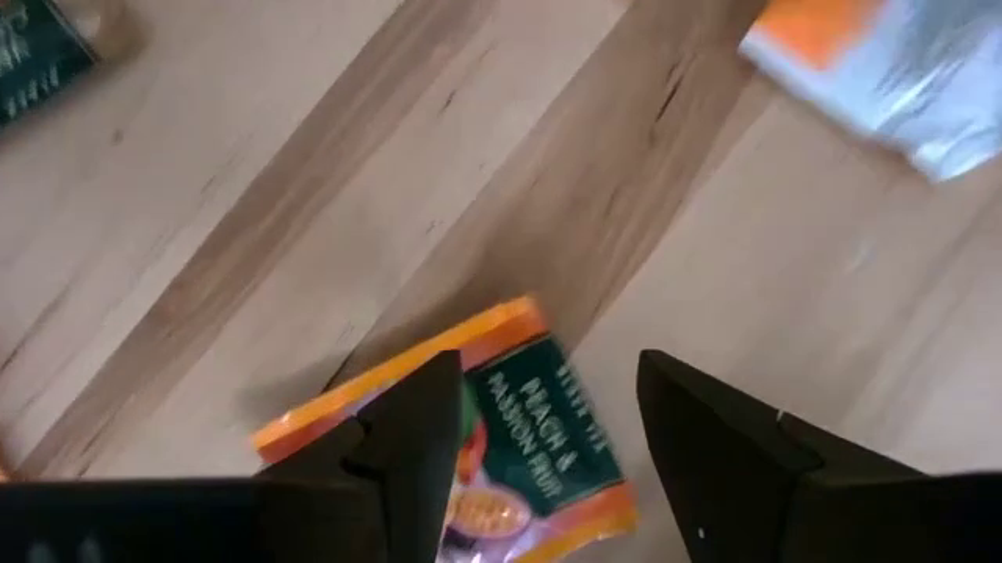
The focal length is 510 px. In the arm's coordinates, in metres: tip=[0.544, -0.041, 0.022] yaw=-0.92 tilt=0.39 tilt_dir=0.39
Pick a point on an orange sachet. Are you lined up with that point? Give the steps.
Orange sachet: pixel (504, 426)
Going straight down, the gripper lands at: (543, 362)
Gap right in the image ≈ -0.010 m
Gap up in the image ≈ -0.015 m
Image right, in the arm's axes = (cos(yaw), sin(yaw)) = (cos(-0.92), sin(-0.92)) = (0.606, -0.796)
Image up, in the arm's axes = (-sin(yaw), cos(yaw)) = (0.796, 0.606)
Move = gap right · image right + gap up · image up = -0.010 · (0.606, -0.796) + (-0.015) · (0.796, 0.606) = (-0.018, -0.001) m
New position = tip + move = (0.544, -0.041) + (-0.018, -0.001) = (0.526, -0.042) m
Distance to move = √((-0.018)² + (-0.001)²) = 0.018 m
Lined up (within 0.02 m)? 0.018 < 0.02, so yes
